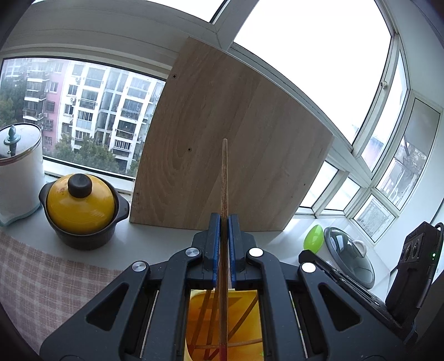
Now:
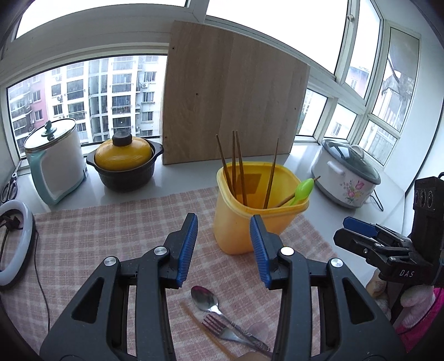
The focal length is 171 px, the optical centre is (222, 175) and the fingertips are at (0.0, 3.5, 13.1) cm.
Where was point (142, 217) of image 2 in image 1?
[87, 290]
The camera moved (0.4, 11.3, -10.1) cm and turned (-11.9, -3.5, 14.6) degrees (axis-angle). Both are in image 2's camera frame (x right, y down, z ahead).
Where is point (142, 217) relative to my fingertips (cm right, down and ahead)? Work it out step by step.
Match in image 1: (87, 290)
Lens distortion: too large to triangulate
Depth by eye ≈ 32.0 cm
Right of the camera ≈ -16.7 cm
Down from the camera ≈ 8.8 cm
Offset = (right, down, depth) - fingertips = (-16.7, 8.8, 32.0) - (0.0, 3.5, 13.1) = (-16.7, 5.3, 18.9) cm
Between the fingers? no
